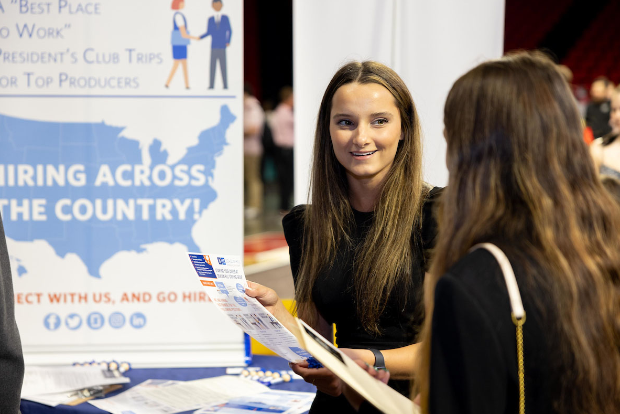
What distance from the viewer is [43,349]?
2.43 m

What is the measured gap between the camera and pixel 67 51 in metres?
2.38

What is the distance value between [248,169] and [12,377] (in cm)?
983

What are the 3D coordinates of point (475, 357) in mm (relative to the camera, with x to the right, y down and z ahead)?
(232, 211, 836)

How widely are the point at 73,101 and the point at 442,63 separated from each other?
1496mm

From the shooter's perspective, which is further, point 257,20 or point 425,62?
point 257,20

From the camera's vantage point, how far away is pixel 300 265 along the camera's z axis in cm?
178

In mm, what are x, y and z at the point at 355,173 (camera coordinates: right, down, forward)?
(129, -94, 1706)

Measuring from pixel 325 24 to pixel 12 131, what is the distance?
1.33 metres

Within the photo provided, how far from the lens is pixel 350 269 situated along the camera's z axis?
168 cm

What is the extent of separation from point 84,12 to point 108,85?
0.30 m

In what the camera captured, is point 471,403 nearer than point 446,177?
Yes

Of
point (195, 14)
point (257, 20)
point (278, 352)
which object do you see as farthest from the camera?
point (257, 20)

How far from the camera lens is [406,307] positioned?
161 cm

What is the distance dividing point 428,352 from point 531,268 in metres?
0.22

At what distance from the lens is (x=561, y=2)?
43.4 ft

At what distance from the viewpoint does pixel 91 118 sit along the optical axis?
241 centimetres

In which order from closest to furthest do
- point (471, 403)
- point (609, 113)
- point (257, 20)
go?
1. point (471, 403)
2. point (609, 113)
3. point (257, 20)

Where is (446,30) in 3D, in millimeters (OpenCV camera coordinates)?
(548, -709, 2403)

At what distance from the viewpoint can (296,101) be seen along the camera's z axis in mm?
2475

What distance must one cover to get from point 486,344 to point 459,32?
183cm

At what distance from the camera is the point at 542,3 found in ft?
43.8

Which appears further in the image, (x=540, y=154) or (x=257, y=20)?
(x=257, y=20)
